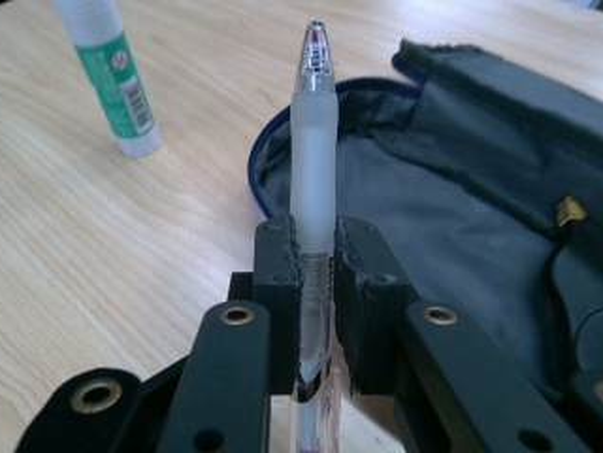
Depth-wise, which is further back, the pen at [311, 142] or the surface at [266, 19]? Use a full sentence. Of the two, the pen at [311, 142] and the surface at [266, 19], the farther is the surface at [266, 19].
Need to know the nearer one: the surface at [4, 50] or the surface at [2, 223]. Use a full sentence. Weighing the surface at [4, 50] against the surface at [2, 223] for camera distance, the nearer is the surface at [2, 223].
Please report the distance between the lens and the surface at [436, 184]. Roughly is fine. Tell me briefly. The surface at [436, 184] sits 22 cm from the camera.
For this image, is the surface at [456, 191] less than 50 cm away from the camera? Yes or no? Yes.
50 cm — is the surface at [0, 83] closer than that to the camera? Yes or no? Yes.
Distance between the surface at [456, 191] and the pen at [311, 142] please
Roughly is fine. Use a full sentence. Between the surface at [456, 191] and the pen at [311, 142], the distance is 13 cm.
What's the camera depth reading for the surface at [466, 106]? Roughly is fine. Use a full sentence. In this image, the depth of the surface at [466, 106] is roughly 21 cm.
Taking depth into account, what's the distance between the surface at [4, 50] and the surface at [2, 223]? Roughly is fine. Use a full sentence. The distance of the surface at [4, 50] from the surface at [2, 223] is about 19 cm.
